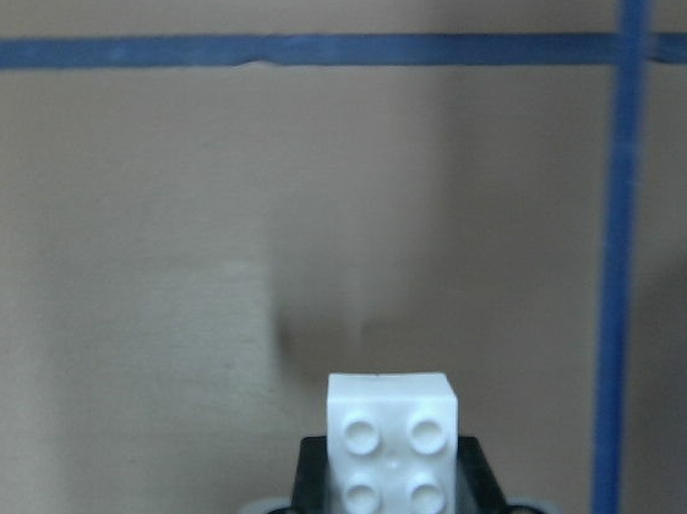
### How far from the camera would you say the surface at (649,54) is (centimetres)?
19.4 cm

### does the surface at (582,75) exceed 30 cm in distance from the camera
no

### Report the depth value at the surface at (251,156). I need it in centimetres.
20.2 cm

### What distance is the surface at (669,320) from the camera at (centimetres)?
19.9 cm

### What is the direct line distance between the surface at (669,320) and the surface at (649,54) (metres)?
0.093 m

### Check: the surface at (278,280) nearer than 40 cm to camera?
yes

